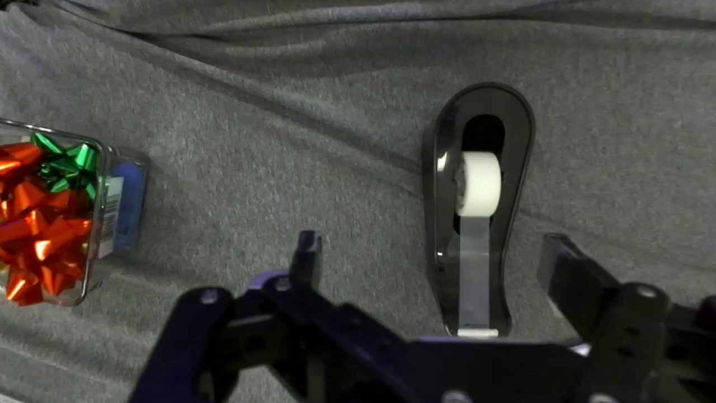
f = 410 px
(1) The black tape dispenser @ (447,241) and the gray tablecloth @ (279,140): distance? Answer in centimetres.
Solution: 15.1 centimetres
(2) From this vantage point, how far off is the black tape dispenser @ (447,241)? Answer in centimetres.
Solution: 30.1 centimetres
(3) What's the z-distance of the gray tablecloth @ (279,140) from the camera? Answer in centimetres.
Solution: 32.4 centimetres
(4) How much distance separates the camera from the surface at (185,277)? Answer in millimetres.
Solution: 334 millimetres
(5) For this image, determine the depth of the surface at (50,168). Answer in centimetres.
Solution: 26.0 centimetres
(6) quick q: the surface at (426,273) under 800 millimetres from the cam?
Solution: Yes
